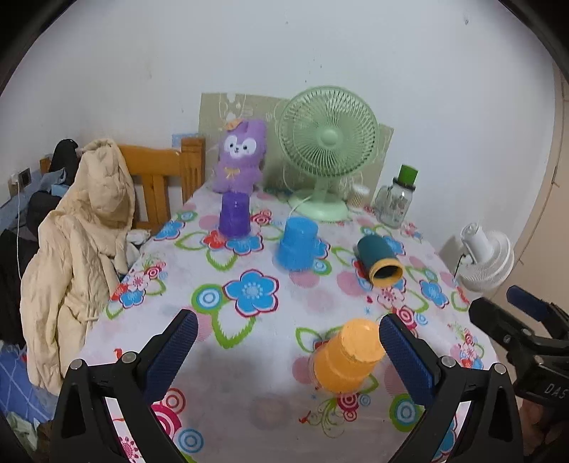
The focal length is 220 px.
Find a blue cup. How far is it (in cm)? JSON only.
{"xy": [297, 244], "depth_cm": 34.5}
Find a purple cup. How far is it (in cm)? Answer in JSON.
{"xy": [234, 213], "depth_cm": 39.7}
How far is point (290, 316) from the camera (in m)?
0.302
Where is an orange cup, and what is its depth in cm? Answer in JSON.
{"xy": [347, 357], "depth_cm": 18.1}
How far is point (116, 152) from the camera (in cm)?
50.8
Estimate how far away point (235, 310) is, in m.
0.294
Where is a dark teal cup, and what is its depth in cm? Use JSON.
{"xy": [379, 260], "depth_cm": 36.3}
